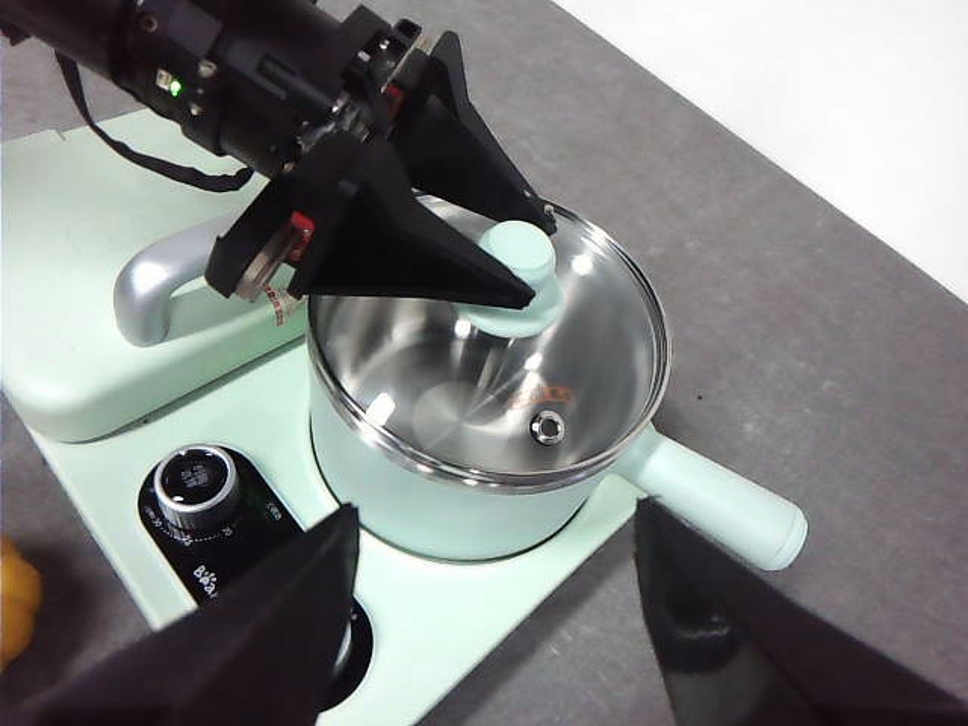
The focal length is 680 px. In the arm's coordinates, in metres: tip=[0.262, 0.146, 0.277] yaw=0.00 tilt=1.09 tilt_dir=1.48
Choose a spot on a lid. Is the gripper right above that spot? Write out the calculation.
Lid: pixel (499, 354)
Going straight down, the gripper lands: below the picture
Error right in the picture ≈ 0.024 m
Error up in the picture ≈ 0.150 m
Picture right, in the arm's axes = (cos(yaw), sin(yaw)) = (cos(0.00), sin(0.00)) = (1.000, 0.000)
Picture up, in the arm's axes = (-sin(yaw), cos(yaw)) = (0.000, 1.000)
Move = error right × picture right + error up × picture up = 0.024 × (1.000, 0.000) + 0.150 × (0.000, 1.000) = (0.024, 0.150) m
Goal = tip + move = (0.262, 0.146) + (0.024, 0.150) = (0.286, 0.296) m
Distance to move = √(0.024² + 0.150²) = 0.152 m
Lined up (within 0.02 m)? 0.152 ≥ 0.02, so no
